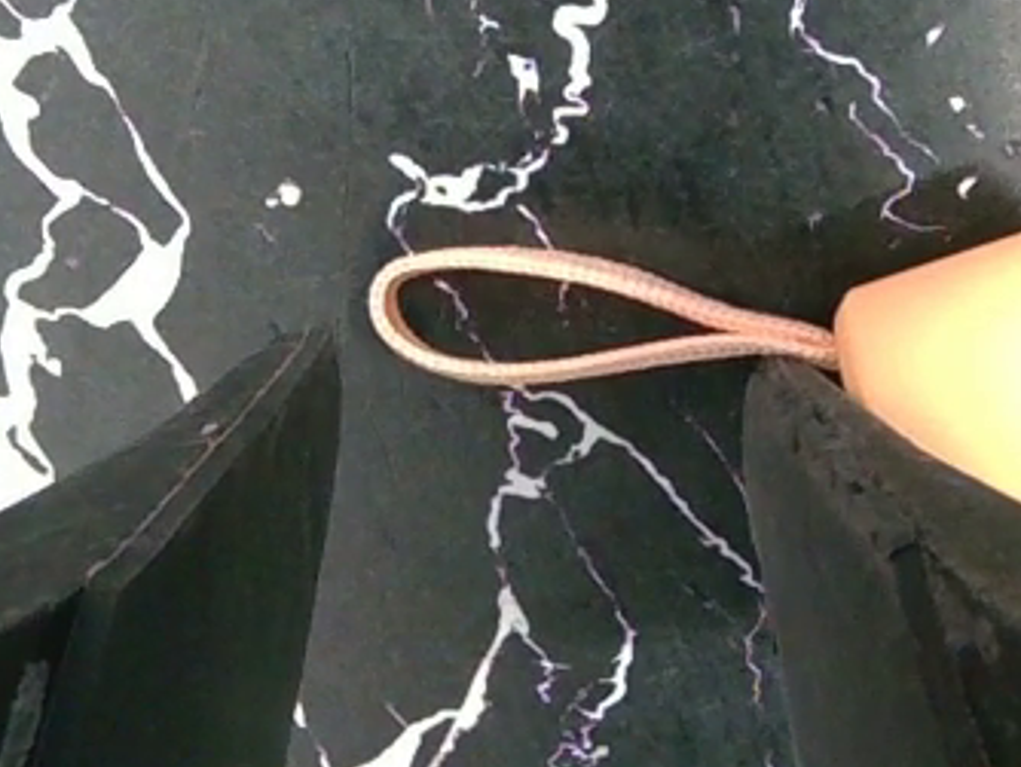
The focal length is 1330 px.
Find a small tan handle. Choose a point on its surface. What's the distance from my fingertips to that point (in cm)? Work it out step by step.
Where the fingertips would meet: pixel (536, 365), depth: about 14.9 cm
Small tan handle: pixel (747, 334), depth: about 14.8 cm
Forward = object depth - fingertip depth = 14.8 - 14.9 = -0.1 cm
Right of the fingertips: about 2.4 cm
Down from the fingertips: about -0.4 cm
Straight-line distance = sqrt(forward^2 + right^2 + down^2) = sqrt((-0.1)^2 + 2.4^2 + (-0.4)^2) = 2.4 cm
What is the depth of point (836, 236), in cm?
14.4
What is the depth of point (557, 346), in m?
0.15
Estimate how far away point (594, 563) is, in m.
0.16
